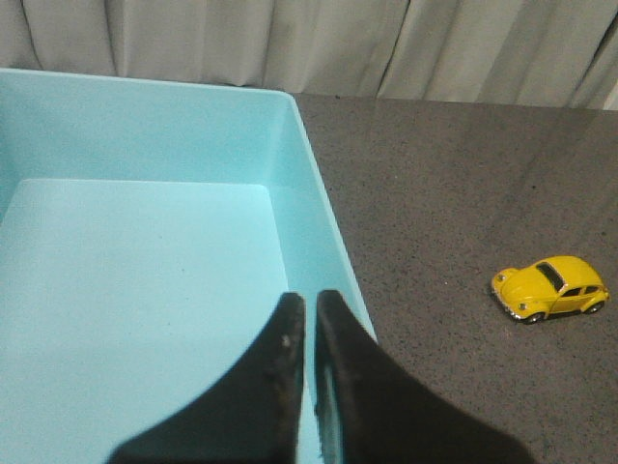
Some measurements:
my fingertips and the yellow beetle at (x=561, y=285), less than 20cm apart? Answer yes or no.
no

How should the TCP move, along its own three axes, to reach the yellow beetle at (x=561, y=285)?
right: 21.6cm, then down: 12.7cm, then forward: 25.7cm

